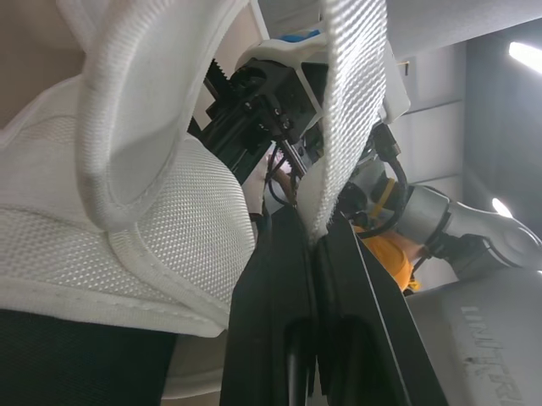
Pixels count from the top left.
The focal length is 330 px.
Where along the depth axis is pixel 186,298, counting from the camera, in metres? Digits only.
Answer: 0.10
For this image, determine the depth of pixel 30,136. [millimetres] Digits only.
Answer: 102
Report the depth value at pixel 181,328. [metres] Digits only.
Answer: 0.10
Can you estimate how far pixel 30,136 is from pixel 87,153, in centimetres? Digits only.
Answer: 5
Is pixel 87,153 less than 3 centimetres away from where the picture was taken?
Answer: no
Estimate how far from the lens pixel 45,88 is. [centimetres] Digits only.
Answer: 13
